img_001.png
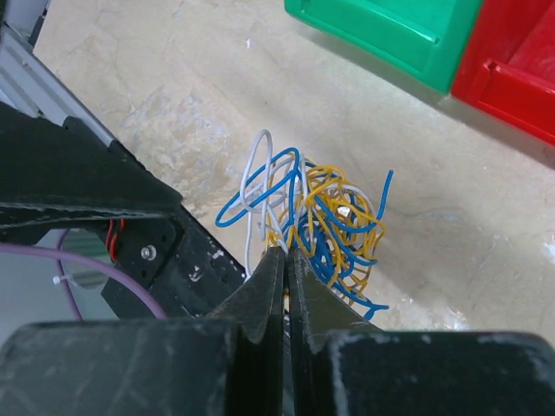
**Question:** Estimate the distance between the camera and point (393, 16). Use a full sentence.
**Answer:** Point (393, 16) is at a depth of 19.7 centimeters.

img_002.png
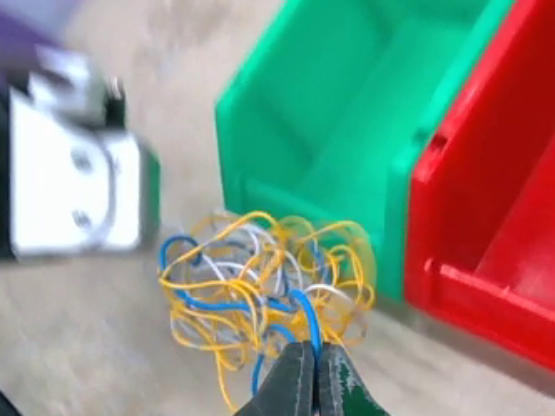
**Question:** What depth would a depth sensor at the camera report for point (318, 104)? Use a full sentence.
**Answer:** From the lens, point (318, 104) is about 37.5 centimeters away.

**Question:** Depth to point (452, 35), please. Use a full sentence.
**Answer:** From the look of it, point (452, 35) is 38.2 centimeters from the camera.

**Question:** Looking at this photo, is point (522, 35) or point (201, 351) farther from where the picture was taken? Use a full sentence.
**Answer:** Of the pair point (522, 35) and point (201, 351), the one farther out is point (201, 351).

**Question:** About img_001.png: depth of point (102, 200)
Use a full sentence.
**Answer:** The camera is separated from point (102, 200) by 12.7 centimeters.

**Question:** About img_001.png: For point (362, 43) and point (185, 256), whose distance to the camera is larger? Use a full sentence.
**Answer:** Measured from the camera, the farther of point (362, 43) and point (185, 256) is point (185, 256).

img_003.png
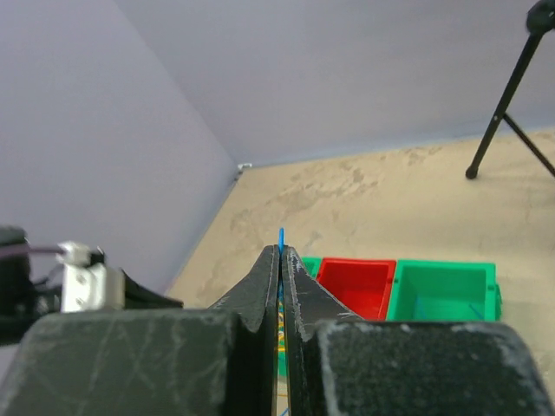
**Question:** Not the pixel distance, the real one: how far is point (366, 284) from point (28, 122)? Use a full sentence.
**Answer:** As the crow flies, point (366, 284) to point (28, 122) is 70.8 centimeters.

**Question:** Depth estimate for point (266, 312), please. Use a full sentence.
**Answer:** From the viewpoint of this photo, point (266, 312) is 7.8 centimeters away.

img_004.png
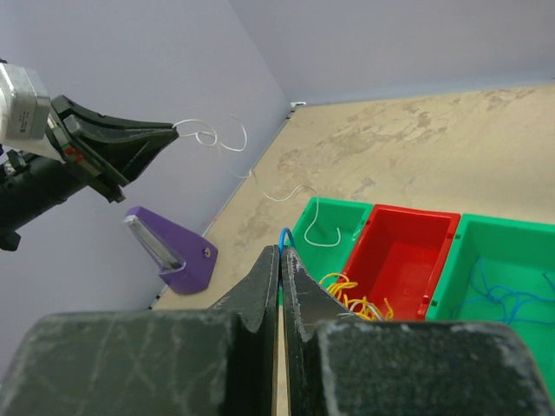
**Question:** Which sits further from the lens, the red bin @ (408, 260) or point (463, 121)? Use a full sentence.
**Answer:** In this photo, of point (463, 121) and the red bin @ (408, 260), the more distant one is point (463, 121).

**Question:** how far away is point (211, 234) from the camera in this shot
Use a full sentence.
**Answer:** Point (211, 234) has a depth from the camera of 80.9 centimeters.

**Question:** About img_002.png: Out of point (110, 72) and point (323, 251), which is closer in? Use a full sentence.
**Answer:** Between point (110, 72) and point (323, 251), the lens is nearest to point (323, 251).

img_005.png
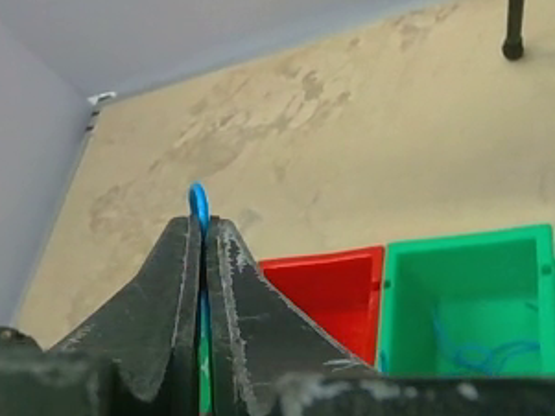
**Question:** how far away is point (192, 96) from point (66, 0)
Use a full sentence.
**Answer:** As the crow flies, point (66, 0) to point (192, 96) is 22.2 centimeters.

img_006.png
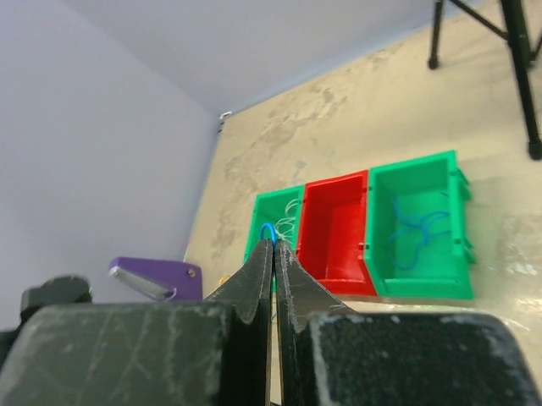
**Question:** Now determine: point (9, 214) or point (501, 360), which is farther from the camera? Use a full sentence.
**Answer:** Of point (9, 214) and point (501, 360), the more distant from the viewpoint is point (9, 214).

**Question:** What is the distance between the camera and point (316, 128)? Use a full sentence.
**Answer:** Relative to the camera, point (316, 128) sits at a depth of 73.5 centimeters.

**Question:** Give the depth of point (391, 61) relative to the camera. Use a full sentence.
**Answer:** From the viewpoint of this photo, point (391, 61) is 66.2 centimeters away.

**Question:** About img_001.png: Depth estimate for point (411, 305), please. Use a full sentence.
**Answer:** The camera sees point (411, 305) at a depth of 23.3 centimeters.

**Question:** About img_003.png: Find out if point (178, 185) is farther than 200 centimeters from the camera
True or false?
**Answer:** False

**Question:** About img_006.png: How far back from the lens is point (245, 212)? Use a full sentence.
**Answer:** Relative to the camera, point (245, 212) sits at a depth of 78.9 centimeters.

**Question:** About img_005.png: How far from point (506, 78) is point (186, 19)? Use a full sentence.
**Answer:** Measured in 3D, the distance from point (186, 19) to point (506, 78) is 44.3 centimeters.

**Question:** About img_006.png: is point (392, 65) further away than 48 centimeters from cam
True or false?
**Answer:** True

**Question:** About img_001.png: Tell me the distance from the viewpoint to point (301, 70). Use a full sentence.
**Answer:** Along the camera's viewing axis, point (301, 70) is 27.5 centimeters out.

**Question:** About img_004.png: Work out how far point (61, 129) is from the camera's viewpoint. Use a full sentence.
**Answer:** The depth of point (61, 129) is 29.2 centimeters.

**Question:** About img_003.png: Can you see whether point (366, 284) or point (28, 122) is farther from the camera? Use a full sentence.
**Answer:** Of the pair point (366, 284) and point (28, 122), the one farther out is point (28, 122).

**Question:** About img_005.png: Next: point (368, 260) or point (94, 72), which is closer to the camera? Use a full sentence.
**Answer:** Of point (368, 260) and point (94, 72), the lower depth value goes to point (368, 260).

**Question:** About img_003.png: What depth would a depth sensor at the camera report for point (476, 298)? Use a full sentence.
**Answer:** Measured from the camera, point (476, 298) is 45.2 centimeters away.

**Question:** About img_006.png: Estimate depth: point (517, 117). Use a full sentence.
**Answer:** From the look of it, point (517, 117) is 45.9 centimeters from the camera.

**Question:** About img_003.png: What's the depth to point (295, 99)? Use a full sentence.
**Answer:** The estimated depth of point (295, 99) from the camera is 82.0 centimeters.

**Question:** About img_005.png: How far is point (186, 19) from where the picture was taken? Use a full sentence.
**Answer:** Along the camera's viewing axis, point (186, 19) is 94.7 centimeters out.

